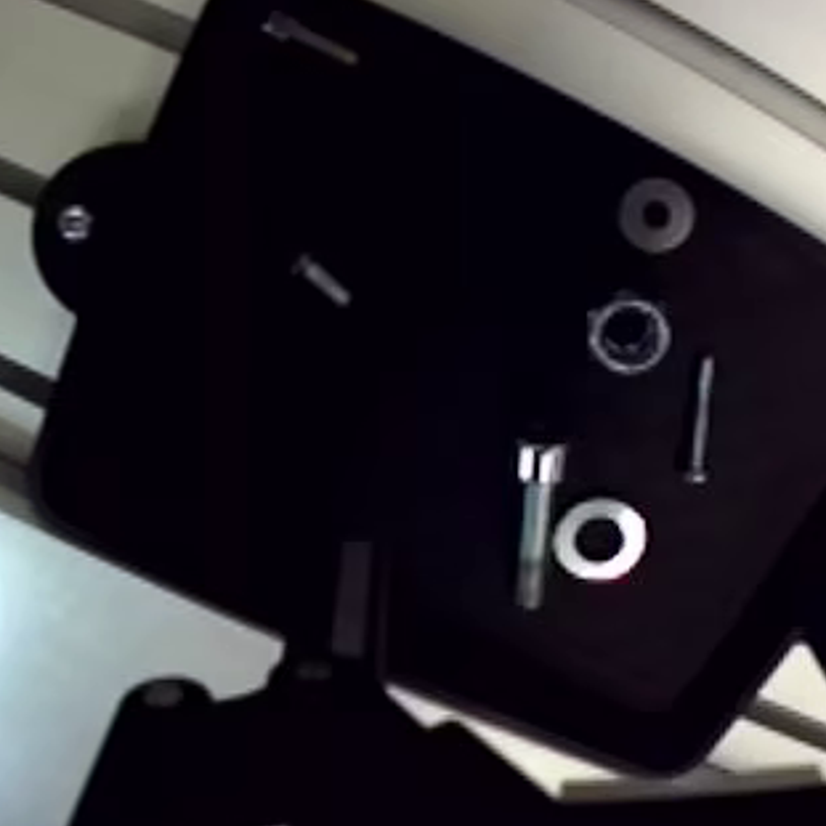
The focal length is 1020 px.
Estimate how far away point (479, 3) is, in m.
0.21
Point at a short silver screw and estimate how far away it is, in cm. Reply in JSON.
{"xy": [320, 274], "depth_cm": 23.3}
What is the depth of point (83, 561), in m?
0.26
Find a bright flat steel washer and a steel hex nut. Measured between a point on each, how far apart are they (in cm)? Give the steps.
Bright flat steel washer: at (598, 540), depth ≈ 25.9 cm
Steel hex nut: at (628, 335), depth ≈ 23.6 cm
Gap in the image plane ≈ 5.0 cm
Depth gap = 25.9 - 23.6 = 2.3 cm
Distance = sqrt(gap in the image plane^2 + depth gap^2) = sqrt(5.0^2 + 2.3^2) = 5.5 cm
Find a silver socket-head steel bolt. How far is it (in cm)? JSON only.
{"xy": [537, 511], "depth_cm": 25.0}
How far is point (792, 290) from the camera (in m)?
0.23
